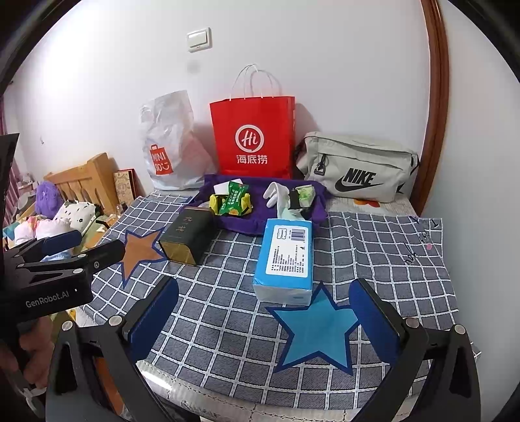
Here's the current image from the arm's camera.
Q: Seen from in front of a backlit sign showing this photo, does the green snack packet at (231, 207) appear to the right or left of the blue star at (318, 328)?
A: left
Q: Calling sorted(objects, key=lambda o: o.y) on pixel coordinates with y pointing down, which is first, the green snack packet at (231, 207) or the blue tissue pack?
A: the green snack packet
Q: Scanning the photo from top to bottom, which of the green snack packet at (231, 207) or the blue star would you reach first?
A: the green snack packet
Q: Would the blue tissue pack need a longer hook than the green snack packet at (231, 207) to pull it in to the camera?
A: no
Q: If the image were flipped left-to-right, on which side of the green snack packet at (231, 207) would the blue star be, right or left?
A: left
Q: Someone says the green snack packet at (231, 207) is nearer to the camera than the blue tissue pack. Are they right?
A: no
